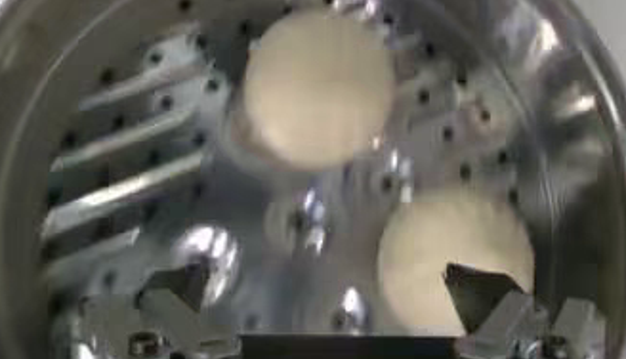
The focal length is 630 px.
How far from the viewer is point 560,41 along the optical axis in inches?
11.18

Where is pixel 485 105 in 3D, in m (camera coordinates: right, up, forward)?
(0.093, 0.040, 0.338)

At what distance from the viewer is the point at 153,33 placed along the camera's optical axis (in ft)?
1.028

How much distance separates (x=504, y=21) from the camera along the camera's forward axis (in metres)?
0.307

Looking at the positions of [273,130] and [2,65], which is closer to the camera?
[2,65]

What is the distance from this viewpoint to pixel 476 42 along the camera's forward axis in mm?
333

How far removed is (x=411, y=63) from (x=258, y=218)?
116 millimetres

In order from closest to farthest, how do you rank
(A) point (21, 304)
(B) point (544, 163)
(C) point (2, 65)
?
(C) point (2, 65) < (A) point (21, 304) < (B) point (544, 163)

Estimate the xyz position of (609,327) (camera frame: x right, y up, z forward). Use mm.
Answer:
(126, -63, 274)

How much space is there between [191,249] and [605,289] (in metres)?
0.188

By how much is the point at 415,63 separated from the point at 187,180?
13.5 cm

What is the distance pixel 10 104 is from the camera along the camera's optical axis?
0.869 ft

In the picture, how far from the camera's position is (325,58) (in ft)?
0.947

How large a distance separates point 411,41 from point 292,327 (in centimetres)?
16.2

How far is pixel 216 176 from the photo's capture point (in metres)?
0.309

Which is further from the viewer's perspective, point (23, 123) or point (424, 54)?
point (424, 54)

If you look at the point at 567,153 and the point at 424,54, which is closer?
the point at 567,153

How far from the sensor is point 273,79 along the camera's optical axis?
0.291 metres

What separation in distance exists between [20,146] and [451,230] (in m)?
0.202

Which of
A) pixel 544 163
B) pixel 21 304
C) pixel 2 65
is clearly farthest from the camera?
pixel 544 163

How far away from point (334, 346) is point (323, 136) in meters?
0.139

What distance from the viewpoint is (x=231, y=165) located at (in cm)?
31.1

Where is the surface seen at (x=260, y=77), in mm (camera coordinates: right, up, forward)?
(-25, 49, 295)
